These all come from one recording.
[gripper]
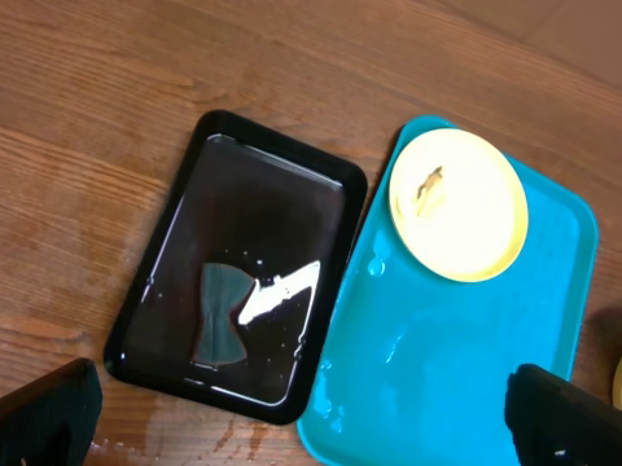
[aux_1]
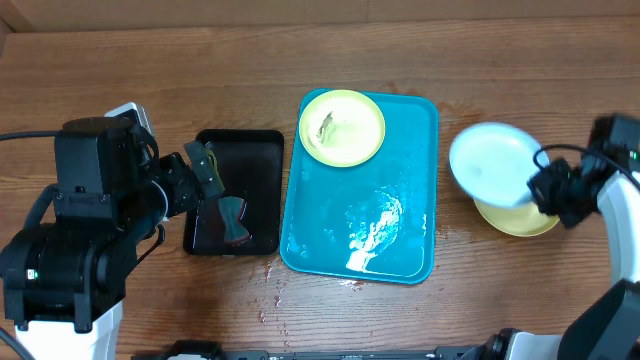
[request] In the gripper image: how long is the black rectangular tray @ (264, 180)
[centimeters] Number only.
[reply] 28.9
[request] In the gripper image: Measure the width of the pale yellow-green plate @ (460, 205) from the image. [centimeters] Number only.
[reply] 19.0
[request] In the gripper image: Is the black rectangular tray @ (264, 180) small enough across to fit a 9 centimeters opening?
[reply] no
